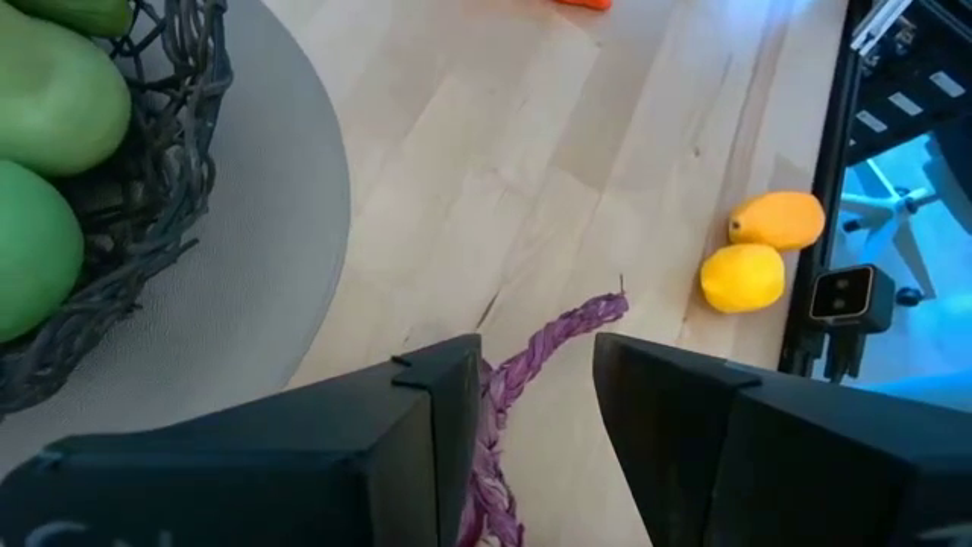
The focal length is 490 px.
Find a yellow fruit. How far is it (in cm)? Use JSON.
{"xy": [744, 272], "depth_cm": 35.0}
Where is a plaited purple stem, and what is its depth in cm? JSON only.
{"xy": [491, 502], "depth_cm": 22.6}
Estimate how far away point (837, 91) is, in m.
0.526
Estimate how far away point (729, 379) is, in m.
0.066
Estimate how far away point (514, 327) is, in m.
0.315
